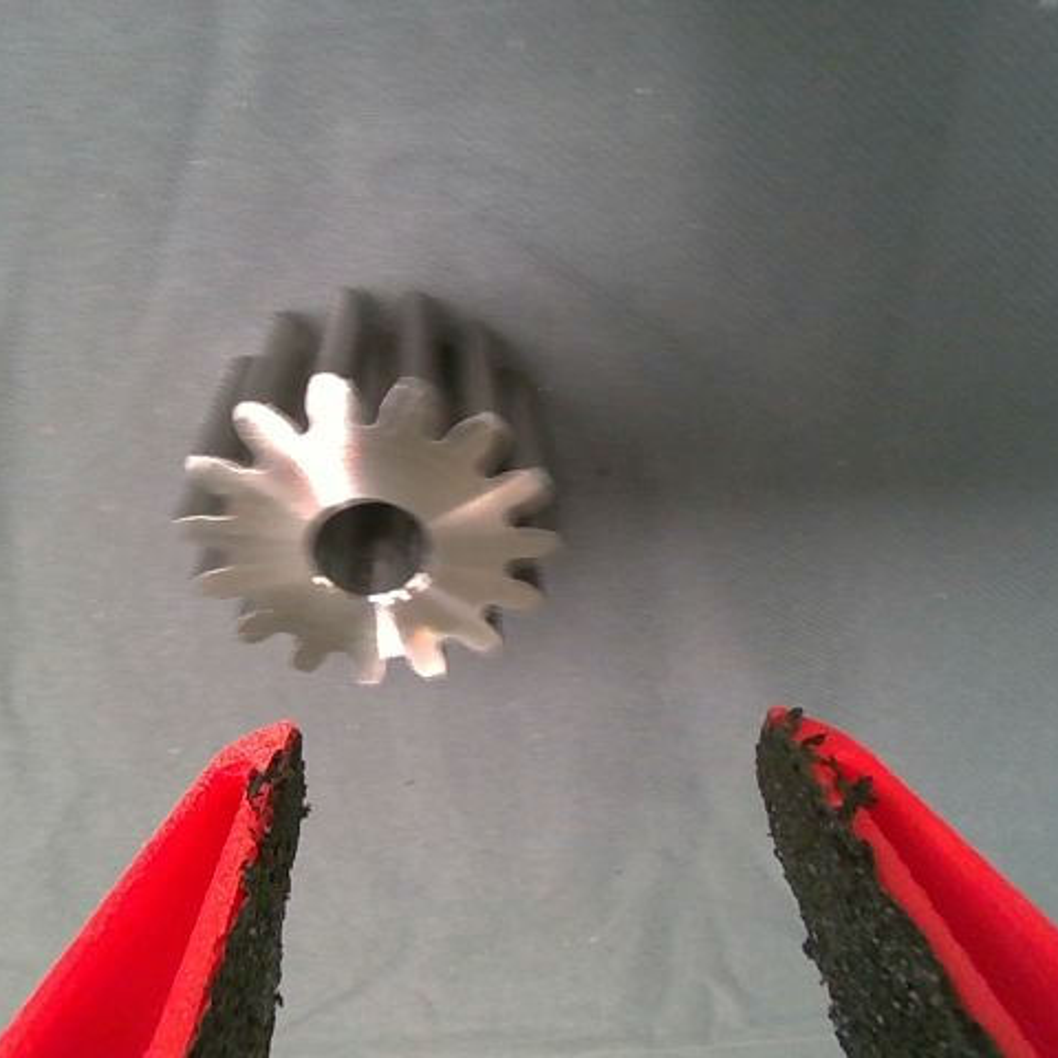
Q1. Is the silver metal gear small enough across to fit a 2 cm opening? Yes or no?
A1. No.

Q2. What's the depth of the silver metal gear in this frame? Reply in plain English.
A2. I'd estimate 10.0 cm.

